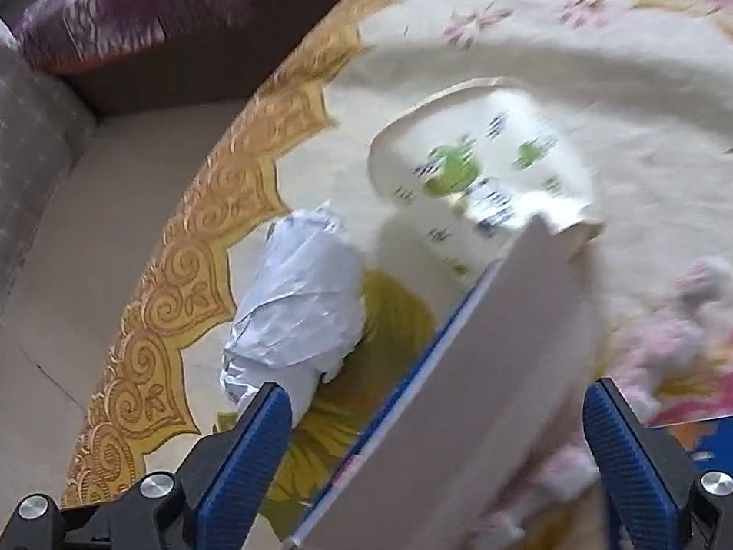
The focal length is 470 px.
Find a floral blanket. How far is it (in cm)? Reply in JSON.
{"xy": [715, 160], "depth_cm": 18.9}
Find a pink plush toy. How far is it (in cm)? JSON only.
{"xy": [678, 328], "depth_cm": 15.8}
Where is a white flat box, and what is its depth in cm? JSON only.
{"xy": [469, 437], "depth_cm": 12.7}
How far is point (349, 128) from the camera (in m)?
0.259
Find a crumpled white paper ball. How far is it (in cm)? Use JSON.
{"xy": [301, 310], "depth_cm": 16.2}
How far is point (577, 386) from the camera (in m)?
0.165
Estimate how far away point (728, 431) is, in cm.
12.8
